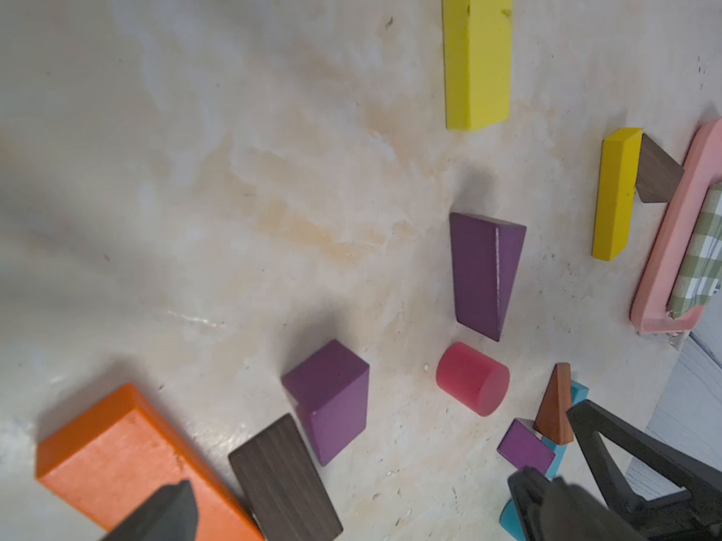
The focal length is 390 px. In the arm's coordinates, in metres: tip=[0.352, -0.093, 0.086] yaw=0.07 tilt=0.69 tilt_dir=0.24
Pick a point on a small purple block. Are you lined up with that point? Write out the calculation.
Small purple block: at (327, 381)
Where the gripper would land, going straight down: (236, 360)
Error right in the picture ≈ 0.028 m
Error up in the picture ≈ -0.012 m
Picture right, in the arm's axes = (cos(yaw), sin(yaw)) = (cos(0.07), sin(0.07)) = (0.998, 0.070)
Picture up, in the arm's axes = (-sin(yaw), cos(yaw)) = (-0.070, 0.998)
Move = error right * picture right + error up * picture up = 0.028 * (0.998, 0.070) + (-0.012) * (-0.070, 0.998) = (0.029, -0.010) m
Target = tip + move = (0.352, -0.093) + (0.029, -0.010) = (0.381, -0.103) m
Distance to move = sqrt(0.029^2 + (-0.010)^2) = 0.031 m
Lined up (within 0.02 m)? 0.031 >= 0.02, so no
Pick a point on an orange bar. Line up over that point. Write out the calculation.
Orange bar: at (117, 454)
Where the gripper would land, going straight down: (236, 360)
Error right in the picture ≈ -0.044 m
Error up in the picture ≈ -0.008 m
Picture right, in the arm's axes = (cos(yaw), sin(yaw)) = (cos(0.07), sin(0.07)) = (0.998, 0.070)
Picture up, in the arm's axes = (-sin(yaw), cos(yaw)) = (-0.070, 0.998)
Move = error right * picture right + error up * picture up = -0.044 * (0.998, 0.070) + (-0.008) * (-0.070, 0.998) = (-0.043, -0.011) m
Target = tip + move = (0.352, -0.093) + (-0.043, -0.011) = (0.309, -0.104) m
Distance to move = sqrt((-0.043)^2 + (-0.011)^2) = 0.044 m
Lined up to begin with (within 0.02 m)? 0.044 >= 0.02, so no
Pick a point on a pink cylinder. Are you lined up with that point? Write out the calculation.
Pink cylinder: at (471, 376)
Where the gripper would land, going straight down: (236, 360)
Error right in the picture ≈ 0.116 m
Error up in the picture ≈ -0.043 m
Picture right, in the arm's axes = (cos(yaw), sin(yaw)) = (cos(0.07), sin(0.07)) = (0.998, 0.070)
Picture up, in the arm's axes = (-sin(yaw), cos(yaw)) = (-0.070, 0.998)
Move = error right * picture right + error up * picture up = 0.116 * (0.998, 0.070) + (-0.043) * (-0.070, 0.998) = (0.119, -0.035) m
Target = tip + move = (0.352, -0.093) + (0.119, -0.035) = (0.471, -0.128) m
Distance to move = sqrt(0.119^2 + (-0.035)^2) = 0.124 m
Lined up (within 0.02 m)? 0.124 >= 0.02, so no
